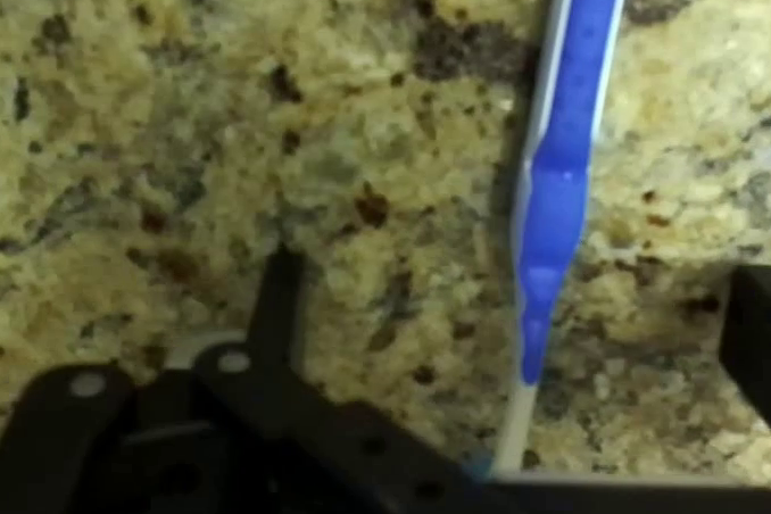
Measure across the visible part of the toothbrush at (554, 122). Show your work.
Real size ≈ 1.1 cm
Endpoints: (530, 118), (596, 131)
Size in the image = √((596 − 530)² + (131 − 118)²) = 67 px
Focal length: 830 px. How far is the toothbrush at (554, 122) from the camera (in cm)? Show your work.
Distance from the camera = focal length × real size / size in the image = 830 × 1.1 / 67 = 13.6 cm
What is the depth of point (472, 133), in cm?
14.7
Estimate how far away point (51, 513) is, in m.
0.086
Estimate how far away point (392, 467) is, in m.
0.088
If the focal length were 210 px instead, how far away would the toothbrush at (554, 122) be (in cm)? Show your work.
Distance from the camera = focal length × real size / size in the image = 210 × 1.1 / 67 = 3.4 cm
